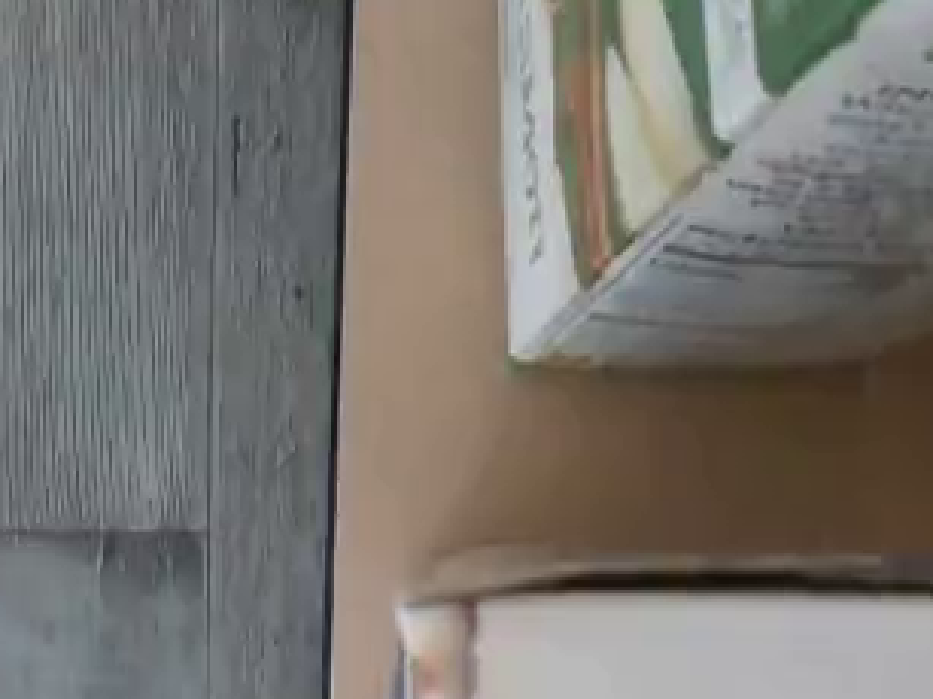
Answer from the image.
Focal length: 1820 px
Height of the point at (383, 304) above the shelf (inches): 0
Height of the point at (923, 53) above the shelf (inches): 7
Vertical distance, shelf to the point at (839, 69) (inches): 7
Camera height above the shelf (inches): 13
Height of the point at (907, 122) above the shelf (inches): 7
